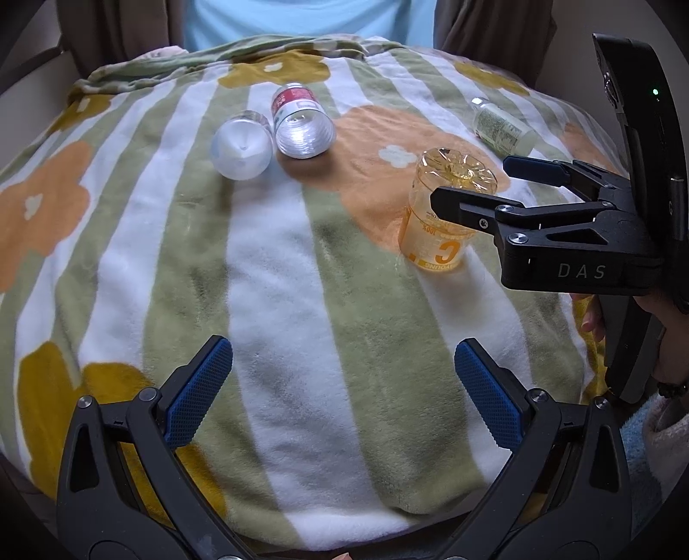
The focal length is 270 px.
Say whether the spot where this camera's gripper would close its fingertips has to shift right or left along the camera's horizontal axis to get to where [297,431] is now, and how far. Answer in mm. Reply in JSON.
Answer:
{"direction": "left", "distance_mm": 27}

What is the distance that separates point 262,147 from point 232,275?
123 millimetres

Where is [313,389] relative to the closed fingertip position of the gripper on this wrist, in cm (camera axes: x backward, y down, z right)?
(-1.1, 3.9, -1.7)

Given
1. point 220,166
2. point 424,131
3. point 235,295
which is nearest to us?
point 235,295

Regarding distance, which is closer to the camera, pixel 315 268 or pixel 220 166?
pixel 315 268

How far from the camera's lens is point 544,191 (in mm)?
270

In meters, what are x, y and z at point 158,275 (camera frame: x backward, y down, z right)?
(-0.174, 0.009, -0.147)

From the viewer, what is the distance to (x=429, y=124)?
34.2cm

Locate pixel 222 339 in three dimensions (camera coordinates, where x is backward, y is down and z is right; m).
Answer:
(-0.105, 0.033, -0.053)

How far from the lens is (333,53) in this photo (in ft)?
1.613

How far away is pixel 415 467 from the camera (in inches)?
4.86

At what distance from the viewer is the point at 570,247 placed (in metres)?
0.071

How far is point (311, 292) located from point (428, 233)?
0.090 metres

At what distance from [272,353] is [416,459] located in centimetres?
11.2

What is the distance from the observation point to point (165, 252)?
188 mm

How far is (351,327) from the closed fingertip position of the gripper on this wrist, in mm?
36

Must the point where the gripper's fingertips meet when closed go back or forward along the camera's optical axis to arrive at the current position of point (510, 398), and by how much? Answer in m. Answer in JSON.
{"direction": "back", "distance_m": 0.067}

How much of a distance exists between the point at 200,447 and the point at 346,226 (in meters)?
0.192

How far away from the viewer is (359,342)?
16.1 cm

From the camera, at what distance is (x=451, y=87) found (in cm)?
42.8

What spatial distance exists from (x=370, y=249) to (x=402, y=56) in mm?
603

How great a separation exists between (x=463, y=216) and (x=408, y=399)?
0.110m

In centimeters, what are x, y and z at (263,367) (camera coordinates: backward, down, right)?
(-14.6, 6.2, -4.8)

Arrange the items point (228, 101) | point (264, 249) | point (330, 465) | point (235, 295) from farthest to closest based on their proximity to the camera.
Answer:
point (228, 101), point (264, 249), point (235, 295), point (330, 465)

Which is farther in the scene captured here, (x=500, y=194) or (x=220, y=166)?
(x=500, y=194)

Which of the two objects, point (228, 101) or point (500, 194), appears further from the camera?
point (228, 101)

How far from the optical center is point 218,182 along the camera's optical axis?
240mm
